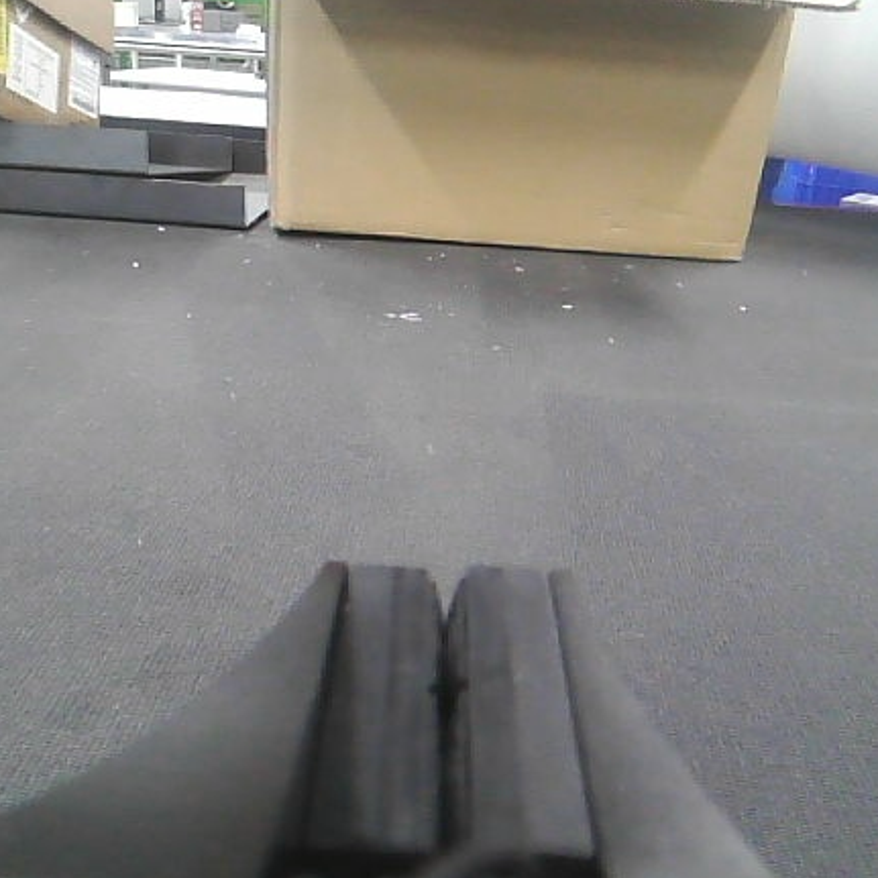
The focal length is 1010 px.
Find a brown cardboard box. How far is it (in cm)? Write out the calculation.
Position in the image: (591, 113)
Edge pixels: (272, 96), (771, 120)
Size in the image = sqrt((771 - 272)^2 + (120 - 96)^2) = 500 px
Actual size: about 43.5 cm
Distance from the camera = focal length * actual size / size in the image = 1010 * 43.5 / 500 = 87.9 cm
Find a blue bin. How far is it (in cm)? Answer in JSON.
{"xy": [803, 184], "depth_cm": 129.5}
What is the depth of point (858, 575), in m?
0.418
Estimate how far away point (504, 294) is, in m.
0.780
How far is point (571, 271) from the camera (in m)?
0.863
